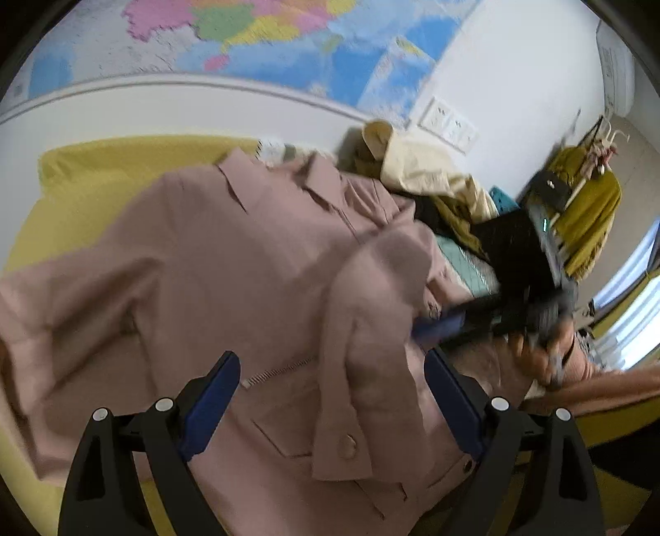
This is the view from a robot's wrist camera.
[INFO] pixel (x=504, y=156) depth (from camera): 65.8 cm.
[INFO] the dusty-pink jacket at (x=247, y=264)/pixel (x=177, y=333) closer to camera: Pixel (x=177, y=333).
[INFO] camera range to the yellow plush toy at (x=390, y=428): Not visible.
